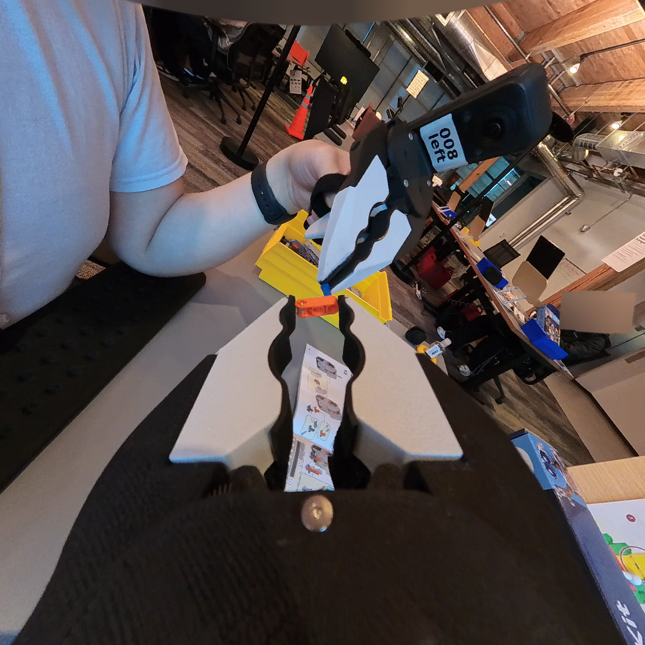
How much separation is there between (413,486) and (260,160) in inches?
139.36

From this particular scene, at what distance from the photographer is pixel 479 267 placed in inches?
107.17

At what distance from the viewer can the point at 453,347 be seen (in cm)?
296.5

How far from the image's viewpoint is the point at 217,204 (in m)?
0.32

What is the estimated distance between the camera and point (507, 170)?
3002 mm

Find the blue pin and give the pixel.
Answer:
(325, 288)

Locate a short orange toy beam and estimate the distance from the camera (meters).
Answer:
(316, 307), 0.147 meters

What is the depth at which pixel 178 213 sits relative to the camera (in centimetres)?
33.5

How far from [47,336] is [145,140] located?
223 mm

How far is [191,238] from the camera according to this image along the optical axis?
1.104ft

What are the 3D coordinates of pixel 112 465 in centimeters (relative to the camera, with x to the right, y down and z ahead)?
(-4.7, 3.2, 6.2)

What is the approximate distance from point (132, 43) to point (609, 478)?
671 millimetres

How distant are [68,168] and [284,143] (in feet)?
14.73

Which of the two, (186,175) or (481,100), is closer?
(481,100)

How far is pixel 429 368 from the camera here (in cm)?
8.8

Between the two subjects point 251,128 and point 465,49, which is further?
point 465,49

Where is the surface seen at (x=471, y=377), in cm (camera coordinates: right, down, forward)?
(134.9, 49.9, 247.6)

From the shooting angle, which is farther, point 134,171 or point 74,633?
point 134,171

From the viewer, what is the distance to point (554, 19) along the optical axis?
4138 millimetres
